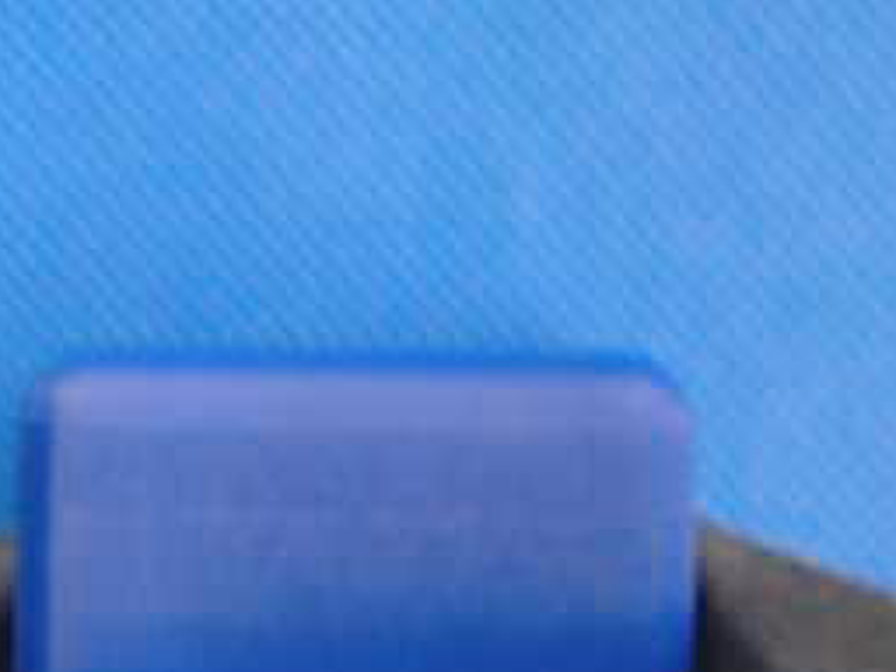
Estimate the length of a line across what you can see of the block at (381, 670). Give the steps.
Physical size ≈ 4.0 cm
Opposite edges: (15, 670), (687, 670)
Size in the image = 687 − 15 = 672 px
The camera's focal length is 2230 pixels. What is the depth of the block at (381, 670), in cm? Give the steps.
Depth = focal length × physical size ÷ size in the image = 2230 × 4.0 ÷ 672 = 13.3 cm
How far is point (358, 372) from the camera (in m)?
0.13
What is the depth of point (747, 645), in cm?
13.3
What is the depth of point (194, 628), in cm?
13.3
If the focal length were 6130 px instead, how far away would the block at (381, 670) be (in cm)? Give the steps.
Depth = focal length × physical size ÷ size in the image = 6130 × 4.0 ÷ 672 = 36.5 cm
